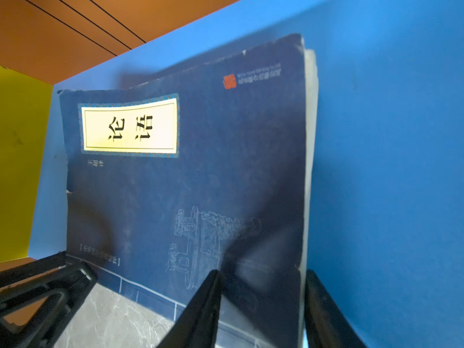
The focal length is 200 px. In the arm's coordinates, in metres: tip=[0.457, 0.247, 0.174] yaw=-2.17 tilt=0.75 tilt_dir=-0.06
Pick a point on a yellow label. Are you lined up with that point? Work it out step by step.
Yellow label: at (157, 129)
Spot straight below the gripper: (258, 280)
Error right in the image ≈ -0.060 m
Error up in the image ≈ 0.076 m
Image right, in the arm's axes = (cos(yaw), sin(yaw)) = (cos(-2.17), sin(-2.17)) = (-0.564, -0.826)
Image up, in the arm's axes = (-sin(yaw), cos(yaw)) = (0.826, -0.564)
Move = error right × image right + error up × image up = -0.060 × (-0.564, -0.826) + 0.076 × (0.826, -0.564) = (0.097, 0.007) m
Goal = tip + move = (0.457, 0.247) + (0.097, 0.007) = (0.554, 0.254) m
Distance to move = √(0.097² + 0.007²) = 0.097 m
Lined up (within 0.02 m)? 0.097 ≥ 0.02, so no
